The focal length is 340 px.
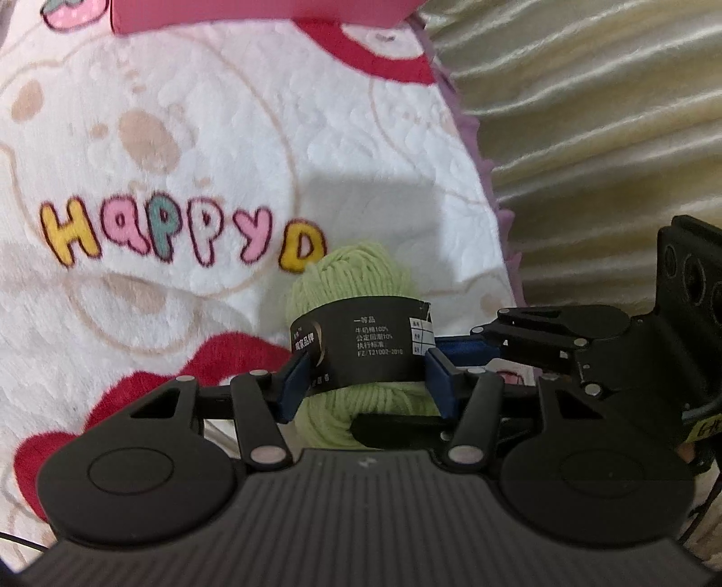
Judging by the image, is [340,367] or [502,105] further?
[502,105]

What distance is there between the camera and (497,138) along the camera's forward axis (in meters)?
0.59

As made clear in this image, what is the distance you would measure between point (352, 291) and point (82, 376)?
15.1 cm

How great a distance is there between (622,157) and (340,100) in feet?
1.72

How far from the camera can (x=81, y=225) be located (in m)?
0.14

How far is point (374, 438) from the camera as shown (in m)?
0.14

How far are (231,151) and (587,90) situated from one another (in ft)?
1.86

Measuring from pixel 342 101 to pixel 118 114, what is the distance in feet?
0.58

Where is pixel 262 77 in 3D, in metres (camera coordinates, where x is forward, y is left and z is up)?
(0.213, 0.076, 0.150)

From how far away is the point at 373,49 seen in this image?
28.1cm

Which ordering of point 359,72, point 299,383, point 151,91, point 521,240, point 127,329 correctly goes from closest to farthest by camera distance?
point 299,383, point 127,329, point 151,91, point 359,72, point 521,240

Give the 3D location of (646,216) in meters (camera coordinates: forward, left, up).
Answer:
(0.452, -0.520, 0.113)

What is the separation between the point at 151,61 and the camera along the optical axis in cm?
16.3

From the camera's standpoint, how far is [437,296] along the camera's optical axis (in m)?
0.29

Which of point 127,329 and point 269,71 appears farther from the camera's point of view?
point 269,71

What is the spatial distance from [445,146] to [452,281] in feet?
0.45

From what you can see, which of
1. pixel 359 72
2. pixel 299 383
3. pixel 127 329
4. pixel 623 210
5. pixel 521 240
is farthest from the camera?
pixel 521 240

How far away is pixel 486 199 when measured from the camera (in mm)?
338

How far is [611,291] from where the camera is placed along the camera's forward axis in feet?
1.82

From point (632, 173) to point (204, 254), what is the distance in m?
0.65

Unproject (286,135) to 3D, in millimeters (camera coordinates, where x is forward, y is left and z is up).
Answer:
(221, 55, 102)

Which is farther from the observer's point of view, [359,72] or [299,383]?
[359,72]

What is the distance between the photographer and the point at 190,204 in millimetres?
179
